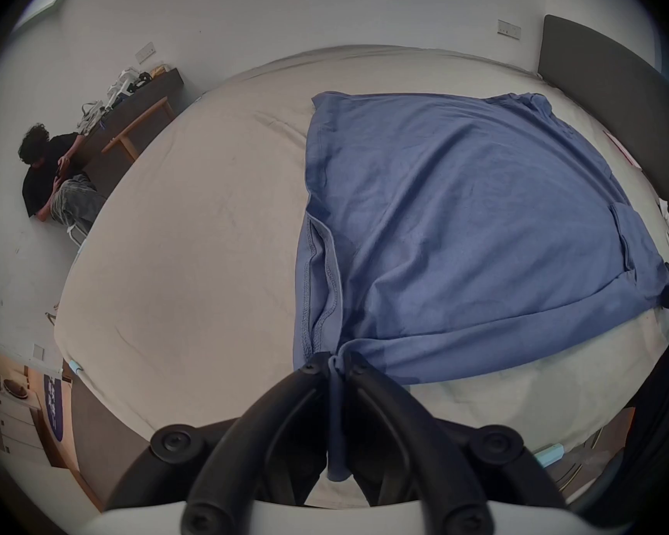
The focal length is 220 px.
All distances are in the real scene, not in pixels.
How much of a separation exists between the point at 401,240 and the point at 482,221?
8.7 centimetres

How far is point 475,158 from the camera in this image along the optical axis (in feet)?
0.745

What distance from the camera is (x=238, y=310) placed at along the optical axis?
181 mm

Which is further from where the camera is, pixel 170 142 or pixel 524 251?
pixel 170 142

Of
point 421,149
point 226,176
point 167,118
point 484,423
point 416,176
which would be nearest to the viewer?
point 484,423

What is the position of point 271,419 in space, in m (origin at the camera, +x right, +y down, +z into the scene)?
(-0.020, 0.049, 0.058)

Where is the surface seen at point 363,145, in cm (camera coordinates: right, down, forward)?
(3.9, -16.5, 26.4)

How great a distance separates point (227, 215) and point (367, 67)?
2.180 feet

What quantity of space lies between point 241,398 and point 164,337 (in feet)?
0.370

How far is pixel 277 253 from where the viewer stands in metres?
0.202

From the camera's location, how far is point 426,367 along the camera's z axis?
126 mm

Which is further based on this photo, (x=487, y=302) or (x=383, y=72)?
(x=383, y=72)

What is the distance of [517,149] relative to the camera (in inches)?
9.04

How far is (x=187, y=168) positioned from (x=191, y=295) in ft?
0.952

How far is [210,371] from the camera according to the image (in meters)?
0.158

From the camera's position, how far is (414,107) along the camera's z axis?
31.1cm

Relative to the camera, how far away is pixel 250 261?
0.203 m

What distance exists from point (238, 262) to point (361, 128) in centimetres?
26.2

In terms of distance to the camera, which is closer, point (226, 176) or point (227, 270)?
point (227, 270)

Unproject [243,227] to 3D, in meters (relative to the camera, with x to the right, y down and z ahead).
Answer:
(-0.099, -0.043, 0.225)

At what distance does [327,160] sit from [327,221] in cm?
10.1

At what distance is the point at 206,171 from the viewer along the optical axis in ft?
1.010

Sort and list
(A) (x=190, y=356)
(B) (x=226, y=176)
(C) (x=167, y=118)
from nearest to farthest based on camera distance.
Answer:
(A) (x=190, y=356) → (B) (x=226, y=176) → (C) (x=167, y=118)
